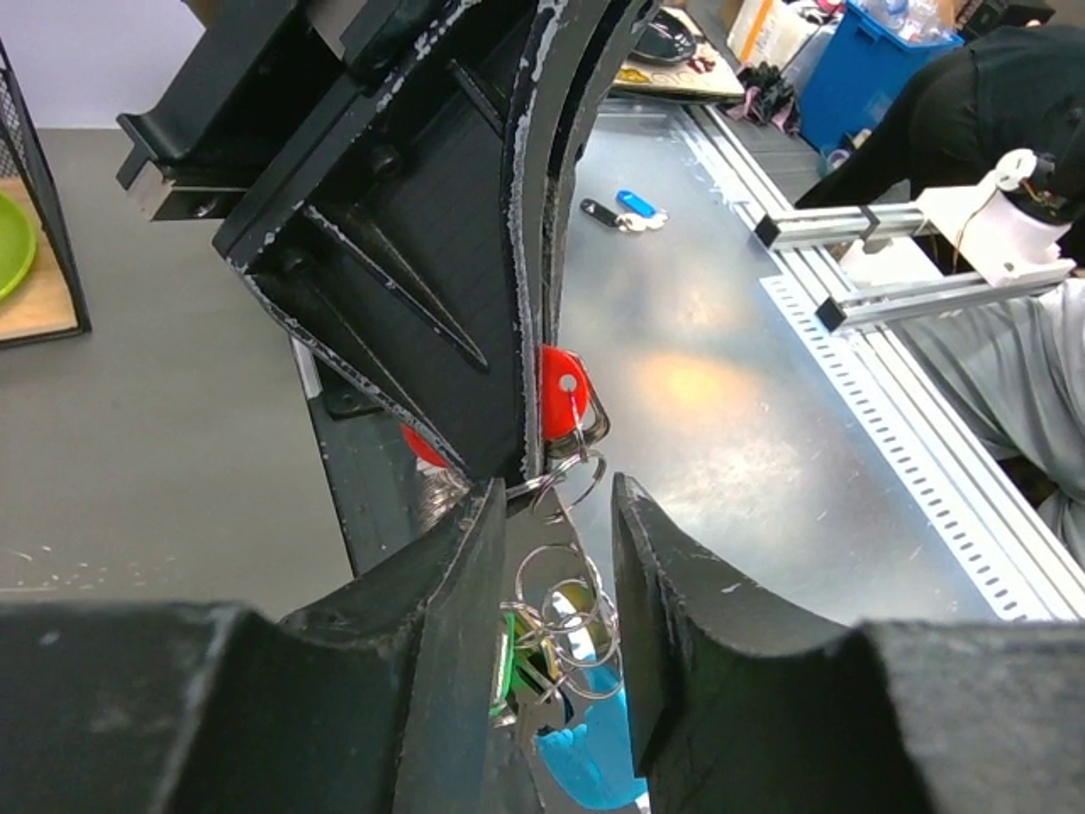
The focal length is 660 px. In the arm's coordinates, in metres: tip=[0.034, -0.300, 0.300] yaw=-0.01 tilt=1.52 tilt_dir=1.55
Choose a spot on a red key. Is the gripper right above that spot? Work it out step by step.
Red key: pixel (560, 390)
Going straight down, the gripper lands at: (551, 501)
Error right in the image ≈ -0.002 m
Error up in the image ≈ 0.018 m
Image right, in the arm's axes = (cos(yaw), sin(yaw)) = (cos(-0.01), sin(-0.01)) = (1.000, -0.010)
Image up, in the arm's axes = (-sin(yaw), cos(yaw)) = (0.010, 1.000)
Move = error right × image right + error up × image up = -0.002 × (1.000, -0.010) + 0.018 × (0.010, 1.000) = (-0.002, 0.018) m
Goal = tip + move = (0.034, -0.300) + (-0.002, 0.018) = (0.032, -0.282) m
Length of the move = √((-0.002)² + 0.018²) = 0.018 m
Lined up (within 0.02 m)? 0.018 < 0.02, so yes
